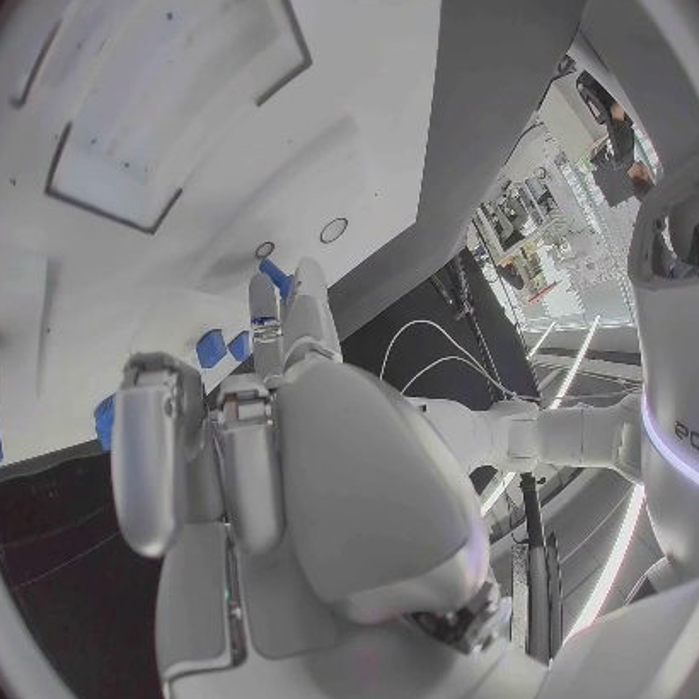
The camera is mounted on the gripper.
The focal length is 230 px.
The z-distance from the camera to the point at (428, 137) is 4.9 in.
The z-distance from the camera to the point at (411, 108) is 3.8 in.
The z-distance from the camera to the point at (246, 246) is 4.5 in.
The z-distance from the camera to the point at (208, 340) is 6.2 in.
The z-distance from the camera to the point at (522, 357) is 45.0 in.
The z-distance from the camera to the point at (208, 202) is 3.1 in.
